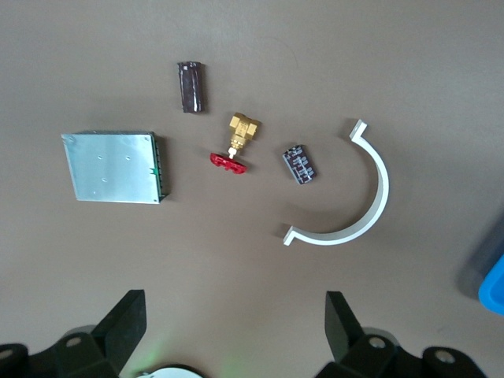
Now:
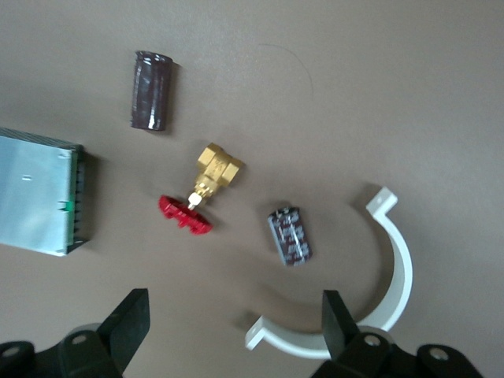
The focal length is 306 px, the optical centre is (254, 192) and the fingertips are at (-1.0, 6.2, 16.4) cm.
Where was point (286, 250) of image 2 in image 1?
[298, 174]
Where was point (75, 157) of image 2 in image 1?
[153, 139]
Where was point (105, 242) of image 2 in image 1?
[179, 192]
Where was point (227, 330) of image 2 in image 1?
[271, 238]
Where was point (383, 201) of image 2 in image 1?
[358, 128]
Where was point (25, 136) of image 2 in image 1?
[120, 132]
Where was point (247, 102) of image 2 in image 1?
[254, 80]
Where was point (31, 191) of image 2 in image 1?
[131, 166]
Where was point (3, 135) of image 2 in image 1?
[108, 133]
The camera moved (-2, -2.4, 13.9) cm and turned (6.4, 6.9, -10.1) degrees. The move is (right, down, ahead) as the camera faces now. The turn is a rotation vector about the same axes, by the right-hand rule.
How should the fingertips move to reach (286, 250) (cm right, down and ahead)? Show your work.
Match in image 1: (298, 174)
Lens distortion: small
With the camera's turn undone = (298, 174) rotated by (-6.4, -6.9, 10.1) degrees = (260, 213)
Disparity in y = 213 - 250 = -37 px
Pixels from centre = 213 - 192 = 21 px
Depth = (focal length * move down - pixels from centre * move ahead) / disparity = (306 * (-2.4) - 21 * 13.9) / (-37) = (-734.4 - 291.9) / (-37) = -1026.3 / (-37) = 27.7 cm
Right of the camera = (x - centre x) * depth / focal length = (286 - 254) * 27.7 / 306 = 2.9 cm
Down from the camera = (y - centre y) * depth / focal length = (250 - 192) * 27.7 / 306 = 5.3 cm
From the fingertips = (right, down, depth) - fingertips = (2.9, 5.3, 27.7) - (-1.0, 6.2, 16.4) = (3.9, -0.9, 11.3) cm
If I closed now, would that point be between the fingertips? no
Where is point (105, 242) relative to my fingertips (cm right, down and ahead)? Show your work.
Match in image 1: (179, 192)
Lens distortion: small
With the camera's turn undone = (179, 192) rotated by (-6.4, -6.9, 10.1) degrees = (136, 210)
Disparity in y = 210 - 242 = -32 px
Pixels from centre = 210 - 192 = 18 px
Depth = (focal length * move down - pixels from centre * move ahead) / disparity = (306 * (-2.4) - 18 * 13.9) / (-32) = (-734.4 - 250.2) / (-32) = -984.6 / (-32) = 30.8 cm
Right of the camera ≈ -15.2 cm
Down from the camera ≈ 5.1 cm
From the fingertips = (right, down, depth) - fingertips = (-15.2, 5.1, 30.8) - (-1.0, 6.2, 16.4) = (-14.2, -1.1, 14.4) cm
If I closed now, would that point be between the fingertips? no
